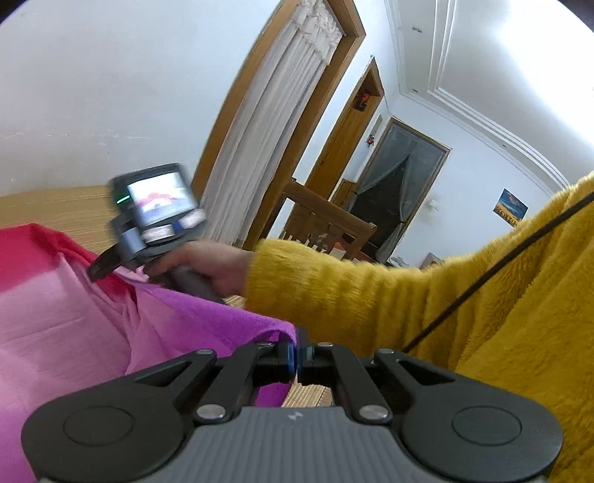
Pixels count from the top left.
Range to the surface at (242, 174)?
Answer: Roughly 50.7 inches
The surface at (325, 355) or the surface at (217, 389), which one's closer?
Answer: The surface at (217, 389)
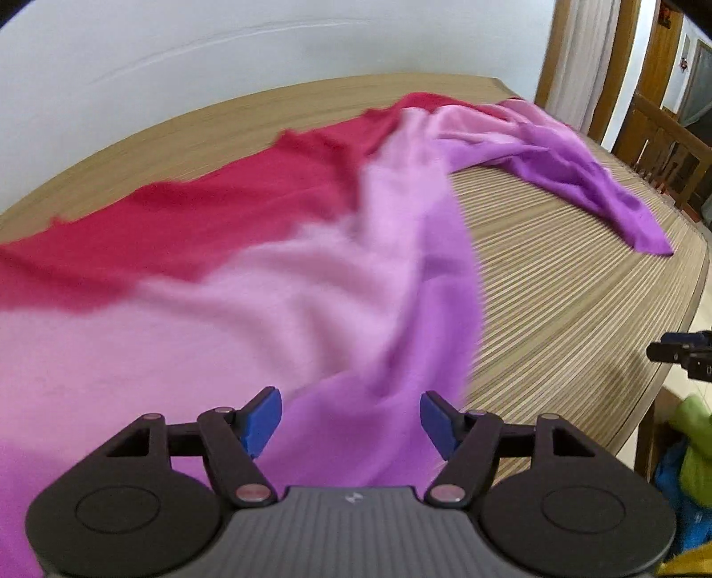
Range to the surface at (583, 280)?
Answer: Roughly 11.8 inches
